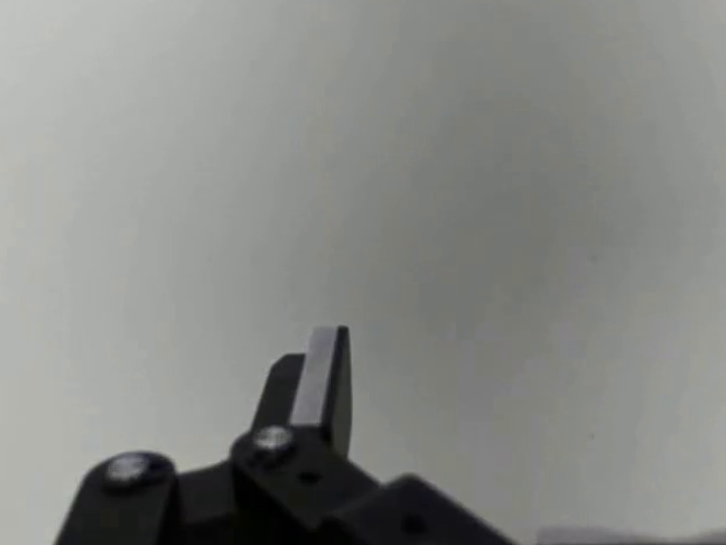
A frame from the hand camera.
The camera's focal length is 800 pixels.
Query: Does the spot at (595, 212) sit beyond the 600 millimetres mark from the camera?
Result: No
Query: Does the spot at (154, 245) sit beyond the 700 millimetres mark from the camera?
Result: No
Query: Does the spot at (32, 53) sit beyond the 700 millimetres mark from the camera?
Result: No
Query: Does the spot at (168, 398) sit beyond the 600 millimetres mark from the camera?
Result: No
